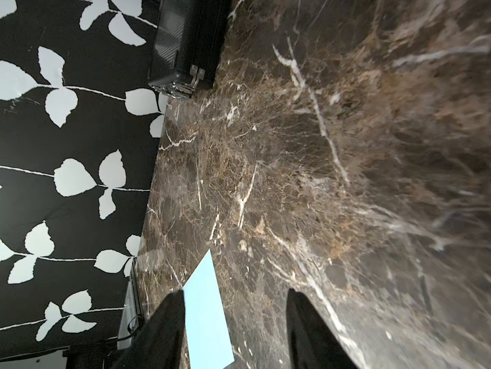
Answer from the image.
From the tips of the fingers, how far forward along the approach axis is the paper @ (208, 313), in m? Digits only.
0.122

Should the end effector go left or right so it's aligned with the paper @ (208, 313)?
left

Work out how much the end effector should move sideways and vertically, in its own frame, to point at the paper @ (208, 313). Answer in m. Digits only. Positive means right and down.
[-0.031, 0.194]

